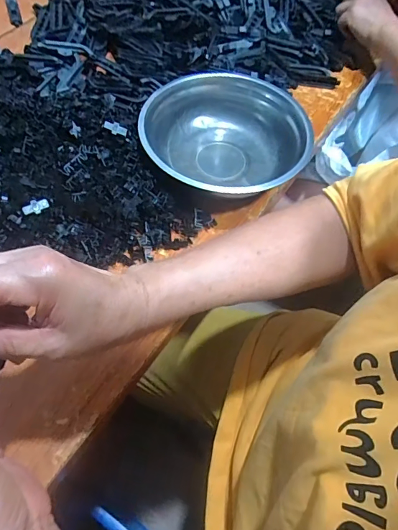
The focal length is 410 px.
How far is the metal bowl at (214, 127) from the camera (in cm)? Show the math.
Edges: (137, 135), (313, 135)
Actual size ~ 21.7 cm
Apparent size = 313 - 137 = 176 px
Depth = focal length * actual size / apparent size = 410 * 21.7 / 176 = 50.6 cm
